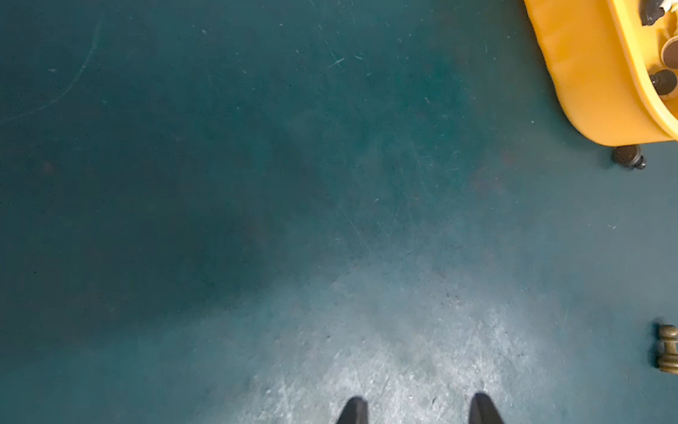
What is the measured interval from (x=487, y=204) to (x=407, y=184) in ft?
0.156

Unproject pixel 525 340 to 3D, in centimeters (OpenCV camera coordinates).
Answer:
(10.3, 6.7, 20.5)

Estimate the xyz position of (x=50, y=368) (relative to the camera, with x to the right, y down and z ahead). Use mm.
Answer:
(-98, 51, 165)

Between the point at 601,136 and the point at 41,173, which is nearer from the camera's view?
the point at 41,173

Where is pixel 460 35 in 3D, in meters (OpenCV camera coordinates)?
(0.067, -0.091, 0.206)

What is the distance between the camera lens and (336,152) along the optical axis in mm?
189

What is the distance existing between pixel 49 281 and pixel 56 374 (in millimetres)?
31

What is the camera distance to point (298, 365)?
181mm

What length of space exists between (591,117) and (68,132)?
0.776ft

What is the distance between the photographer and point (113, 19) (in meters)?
0.174

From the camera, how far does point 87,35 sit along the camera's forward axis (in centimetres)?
17.2

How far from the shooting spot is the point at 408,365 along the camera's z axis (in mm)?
191

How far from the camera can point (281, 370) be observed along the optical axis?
180mm

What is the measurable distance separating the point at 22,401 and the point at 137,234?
0.062 meters

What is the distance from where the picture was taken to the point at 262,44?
0.607 feet

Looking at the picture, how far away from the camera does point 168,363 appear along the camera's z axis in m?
0.172

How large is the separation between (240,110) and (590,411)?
0.244 metres

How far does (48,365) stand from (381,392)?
12.6 centimetres

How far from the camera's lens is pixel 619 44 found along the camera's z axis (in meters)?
0.158

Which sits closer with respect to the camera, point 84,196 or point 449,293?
point 84,196
